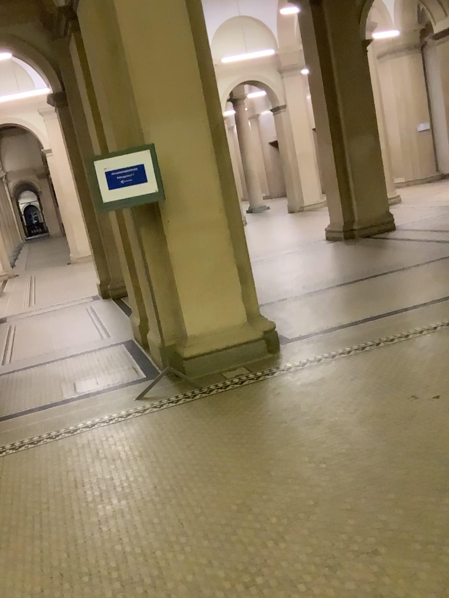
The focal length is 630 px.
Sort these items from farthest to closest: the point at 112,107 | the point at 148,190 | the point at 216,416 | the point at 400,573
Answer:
1. the point at 112,107
2. the point at 148,190
3. the point at 216,416
4. the point at 400,573

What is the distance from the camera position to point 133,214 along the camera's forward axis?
4906 mm

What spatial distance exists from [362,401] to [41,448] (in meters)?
2.07

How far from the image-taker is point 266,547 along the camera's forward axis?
99.3 inches

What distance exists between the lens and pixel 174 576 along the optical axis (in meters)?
2.44

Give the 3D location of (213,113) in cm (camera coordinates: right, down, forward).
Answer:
(-9, -145, 496)

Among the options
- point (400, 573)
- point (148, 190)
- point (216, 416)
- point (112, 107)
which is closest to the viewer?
point (400, 573)

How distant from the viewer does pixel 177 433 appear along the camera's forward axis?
12.8ft

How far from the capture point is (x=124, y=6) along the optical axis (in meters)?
4.61

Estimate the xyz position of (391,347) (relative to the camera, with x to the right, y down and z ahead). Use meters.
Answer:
(1.23, 0.36, 4.69)

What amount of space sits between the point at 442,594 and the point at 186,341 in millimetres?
3091

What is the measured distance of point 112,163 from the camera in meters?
4.57

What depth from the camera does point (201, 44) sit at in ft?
16.1

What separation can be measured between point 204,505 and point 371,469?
2.63 feet

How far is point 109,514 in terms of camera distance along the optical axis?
303 cm

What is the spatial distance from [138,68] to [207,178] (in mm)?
953

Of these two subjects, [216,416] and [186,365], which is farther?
[186,365]

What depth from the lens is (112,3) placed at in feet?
15.1

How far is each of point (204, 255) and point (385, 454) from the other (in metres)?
2.38

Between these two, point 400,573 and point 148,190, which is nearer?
point 400,573

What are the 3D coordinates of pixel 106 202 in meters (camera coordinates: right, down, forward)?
(-0.87, -0.71, 4.63)

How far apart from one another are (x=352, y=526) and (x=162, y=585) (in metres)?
0.79
